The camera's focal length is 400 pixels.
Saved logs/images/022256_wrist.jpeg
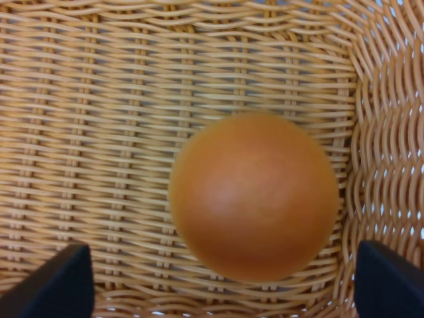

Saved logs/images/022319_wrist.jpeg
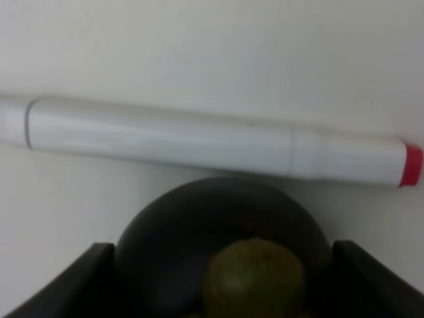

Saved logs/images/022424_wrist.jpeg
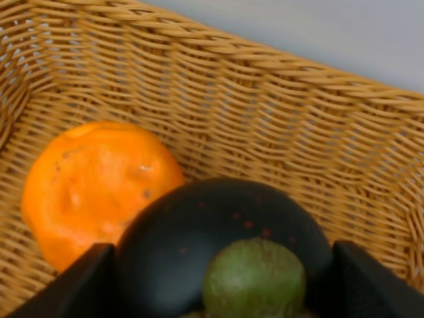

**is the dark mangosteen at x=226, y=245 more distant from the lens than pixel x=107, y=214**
No

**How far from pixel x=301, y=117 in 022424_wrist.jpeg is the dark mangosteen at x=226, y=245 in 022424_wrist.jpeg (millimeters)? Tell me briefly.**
Estimated: 138 millimeters.

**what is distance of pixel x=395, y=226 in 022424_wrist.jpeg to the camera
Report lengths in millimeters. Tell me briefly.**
231 millimeters.

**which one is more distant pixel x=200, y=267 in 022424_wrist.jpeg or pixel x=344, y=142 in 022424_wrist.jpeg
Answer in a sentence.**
Pixel x=344, y=142 in 022424_wrist.jpeg is the farther one.

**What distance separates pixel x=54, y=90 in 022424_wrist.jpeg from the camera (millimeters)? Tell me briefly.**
Roughly 245 millimeters from the viewpoint.

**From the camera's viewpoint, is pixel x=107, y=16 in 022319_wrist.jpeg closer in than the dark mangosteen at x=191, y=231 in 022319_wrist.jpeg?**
No

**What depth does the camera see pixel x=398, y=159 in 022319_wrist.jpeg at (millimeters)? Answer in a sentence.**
It's roughly 118 millimeters from the lens.

